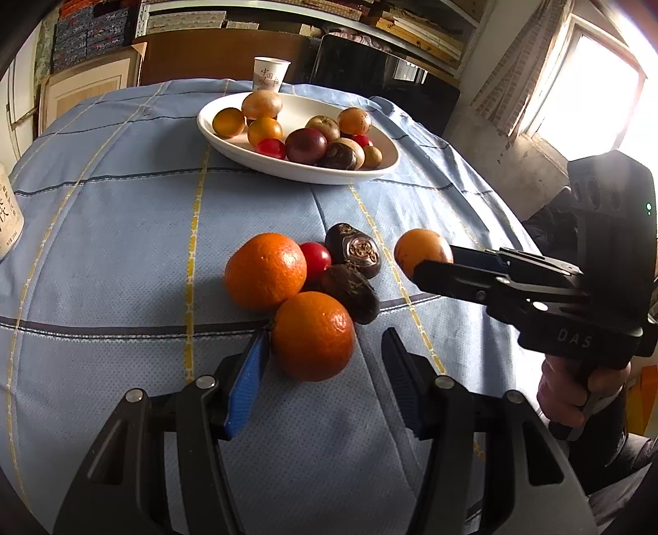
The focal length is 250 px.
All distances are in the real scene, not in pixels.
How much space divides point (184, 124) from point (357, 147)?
0.242m

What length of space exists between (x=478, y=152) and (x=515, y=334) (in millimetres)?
1585

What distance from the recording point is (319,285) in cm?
15.5

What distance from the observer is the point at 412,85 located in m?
1.120

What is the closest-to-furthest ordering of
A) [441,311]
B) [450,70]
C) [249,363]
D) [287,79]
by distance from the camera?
[249,363], [441,311], [287,79], [450,70]

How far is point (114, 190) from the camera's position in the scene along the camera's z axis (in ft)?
0.556

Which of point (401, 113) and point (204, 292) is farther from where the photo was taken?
point (401, 113)

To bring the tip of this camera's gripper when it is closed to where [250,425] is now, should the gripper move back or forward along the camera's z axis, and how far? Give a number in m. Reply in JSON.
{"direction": "back", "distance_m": 0.023}

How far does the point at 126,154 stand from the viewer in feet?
0.663

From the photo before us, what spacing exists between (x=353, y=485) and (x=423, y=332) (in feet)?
0.393

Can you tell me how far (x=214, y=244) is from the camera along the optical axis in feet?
0.559

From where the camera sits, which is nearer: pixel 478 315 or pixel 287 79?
pixel 478 315

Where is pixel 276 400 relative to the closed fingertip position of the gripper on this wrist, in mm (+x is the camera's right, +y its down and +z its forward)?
(-26, 34, -10)

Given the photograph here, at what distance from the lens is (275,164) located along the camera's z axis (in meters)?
0.197

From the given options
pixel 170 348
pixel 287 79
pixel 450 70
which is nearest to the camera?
pixel 170 348

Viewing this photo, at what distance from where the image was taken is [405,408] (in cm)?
8.0

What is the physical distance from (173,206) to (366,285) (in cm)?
16.7

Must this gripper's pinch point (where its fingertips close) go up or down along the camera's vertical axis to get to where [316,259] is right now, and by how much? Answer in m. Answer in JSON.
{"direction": "up", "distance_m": 0.042}

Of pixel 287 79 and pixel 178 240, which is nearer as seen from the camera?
pixel 178 240

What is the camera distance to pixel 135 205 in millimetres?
168

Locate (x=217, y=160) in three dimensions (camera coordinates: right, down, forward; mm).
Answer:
(-114, -117, 232)

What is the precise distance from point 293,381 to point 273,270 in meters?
0.062

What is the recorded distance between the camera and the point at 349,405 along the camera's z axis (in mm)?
129

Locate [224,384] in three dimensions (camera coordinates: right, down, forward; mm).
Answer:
(-34, 38, 74)

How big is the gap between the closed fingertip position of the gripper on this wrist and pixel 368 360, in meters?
0.039

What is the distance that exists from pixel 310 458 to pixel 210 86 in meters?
0.629

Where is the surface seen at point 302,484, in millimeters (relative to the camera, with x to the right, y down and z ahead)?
(-12, 106, 92)
